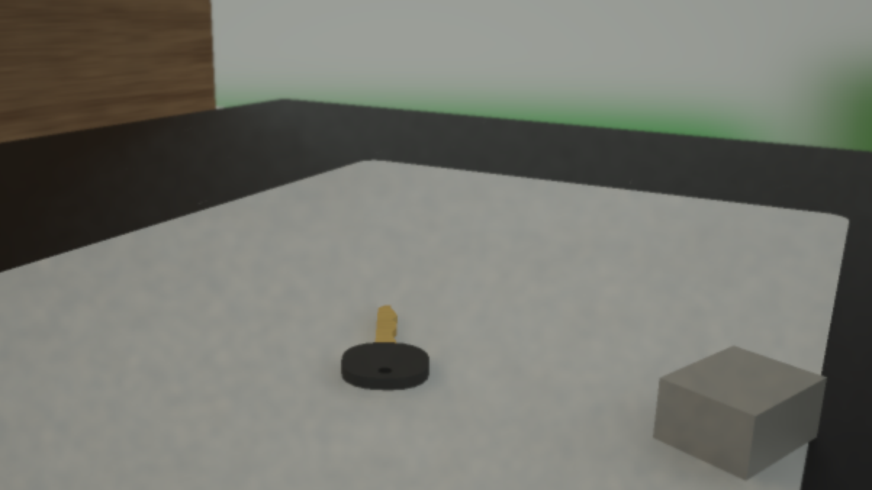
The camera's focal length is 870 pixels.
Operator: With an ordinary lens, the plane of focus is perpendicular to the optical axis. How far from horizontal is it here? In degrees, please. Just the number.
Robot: 74
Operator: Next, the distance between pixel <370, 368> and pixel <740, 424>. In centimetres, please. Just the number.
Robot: 9.7
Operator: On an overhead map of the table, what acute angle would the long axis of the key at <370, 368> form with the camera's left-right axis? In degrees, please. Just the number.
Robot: 88
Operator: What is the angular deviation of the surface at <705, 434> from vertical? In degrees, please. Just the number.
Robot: 0
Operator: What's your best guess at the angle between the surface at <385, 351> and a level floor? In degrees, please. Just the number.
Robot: 0
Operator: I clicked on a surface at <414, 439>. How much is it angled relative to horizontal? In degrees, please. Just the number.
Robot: 0
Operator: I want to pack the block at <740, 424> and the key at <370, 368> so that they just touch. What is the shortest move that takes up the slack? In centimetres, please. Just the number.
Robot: 6.3
